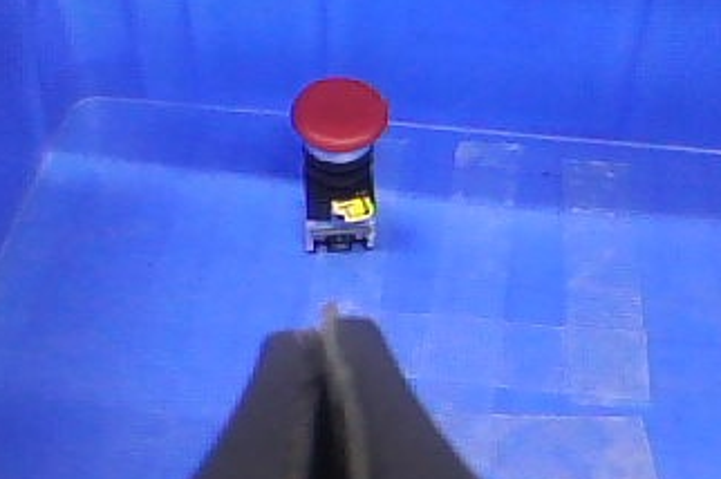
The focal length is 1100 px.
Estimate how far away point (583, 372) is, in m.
0.43
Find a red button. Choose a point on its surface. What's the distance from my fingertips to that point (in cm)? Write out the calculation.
Where the fingertips would meet: pixel (330, 410), depth ≈ 11.7 cm
Red button: pixel (341, 113), depth ≈ 43.7 cm
Forward = object depth − fingertip depth = 43.7 − 11.7 = 32.0 cm
Right of the fingertips ≈ 1.3 cm
Down from the fingertips ≈ -3.0 cm
Distance = √(forward² + right² + down²) = √(32.0² + 1.3² + (-3.0)²) = 32.2 cm
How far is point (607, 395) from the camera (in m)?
0.43
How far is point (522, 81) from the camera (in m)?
0.50
